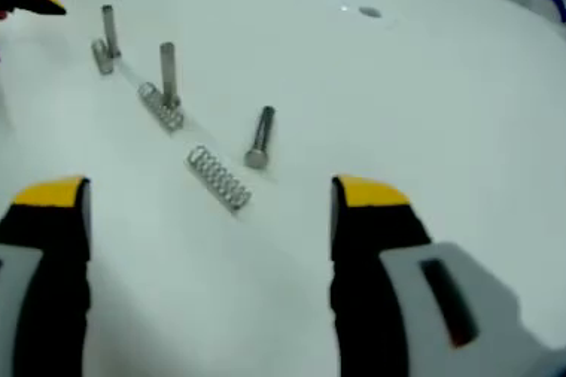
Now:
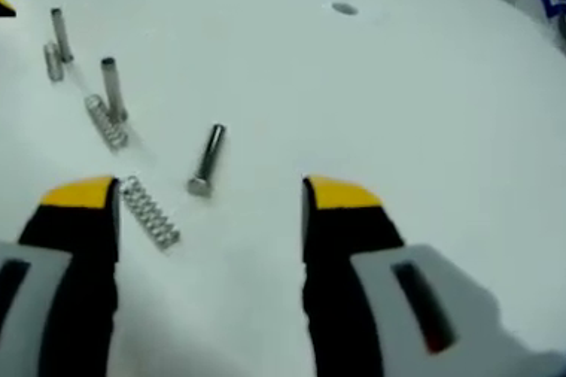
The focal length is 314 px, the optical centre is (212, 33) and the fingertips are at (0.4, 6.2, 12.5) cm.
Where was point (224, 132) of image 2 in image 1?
[273, 114]
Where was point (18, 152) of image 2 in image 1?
[72, 136]
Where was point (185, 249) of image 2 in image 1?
[250, 214]
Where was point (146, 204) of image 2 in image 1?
[218, 170]
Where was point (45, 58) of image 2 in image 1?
[93, 55]
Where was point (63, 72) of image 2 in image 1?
[112, 66]
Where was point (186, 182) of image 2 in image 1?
[243, 156]
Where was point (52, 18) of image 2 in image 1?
[103, 15]
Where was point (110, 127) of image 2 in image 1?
[166, 111]
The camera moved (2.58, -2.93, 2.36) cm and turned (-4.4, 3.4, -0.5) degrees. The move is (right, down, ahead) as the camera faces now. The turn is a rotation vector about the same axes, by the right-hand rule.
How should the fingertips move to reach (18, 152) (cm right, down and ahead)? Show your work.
Same point in image 1: (72, 136)
Lens distortion: too large to triangulate
Estimated depth: about 19.8 cm
Right of the camera: about -15.0 cm
Down from the camera: about 9.3 cm
Offset = (right, down, depth) - fingertips = (-15.0, 9.3, 19.8) - (0.4, 6.2, 12.5) = (-15.4, 3.1, 7.3) cm
Between the fingers? no
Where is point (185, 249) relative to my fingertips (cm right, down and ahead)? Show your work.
Same point in image 1: (250, 214)
Lens distortion: too large to triangulate
Estimated depth: about 15.5 cm
Right of the camera: about -1.6 cm
Down from the camera: about 12.9 cm
Offset = (right, down, depth) - fingertips = (-1.6, 12.9, 15.5) - (0.4, 6.2, 12.5) = (-2.0, 6.7, 3.0) cm
Between the fingers? no
